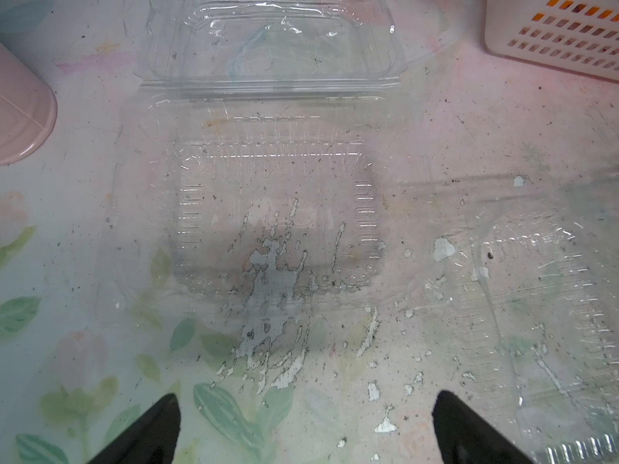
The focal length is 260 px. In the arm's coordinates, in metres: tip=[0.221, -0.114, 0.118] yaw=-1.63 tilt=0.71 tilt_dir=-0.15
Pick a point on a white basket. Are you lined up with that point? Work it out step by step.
White basket: at (613, 39)
Spot straight below the gripper: (297, 351)
Gap right in the picture ≈ 0.271 m
Gap up in the picture ≈ 0.241 m
Picture right, in the arm's axes = (cos(yaw), sin(yaw)) = (cos(-1.63), sin(-1.63)) = (-0.059, -0.998)
Picture up, in the arm's axes = (-sin(yaw), cos(yaw)) = (0.998, -0.059)
Move = gap right * picture right + gap up * picture up = 0.271 * (-0.059, -0.998) + 0.241 * (0.998, -0.059) = (0.225, -0.285) m
Goal = tip + move = (0.221, -0.114) + (0.225, -0.285) = (0.446, -0.399) m
Distance to move = sqrt(0.225^2 + (-0.285)^2) = 0.363 m
Lined up (within 0.02 m)? 0.363 >= 0.02, so no
